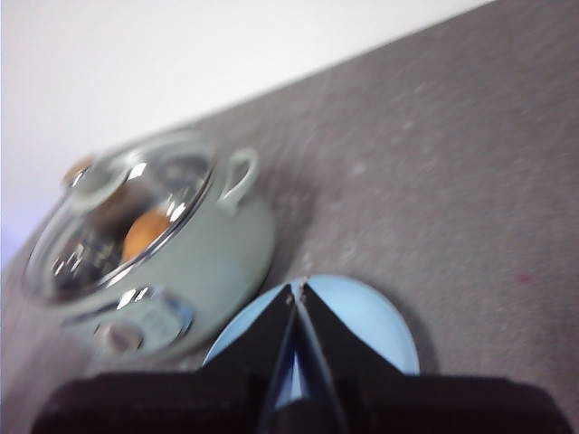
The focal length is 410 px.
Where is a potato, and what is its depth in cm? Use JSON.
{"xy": [146, 231], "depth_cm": 43.7}
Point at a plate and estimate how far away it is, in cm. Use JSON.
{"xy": [375, 316], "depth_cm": 34.4}
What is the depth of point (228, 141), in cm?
75.1
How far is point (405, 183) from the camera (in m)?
0.45
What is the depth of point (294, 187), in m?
0.55
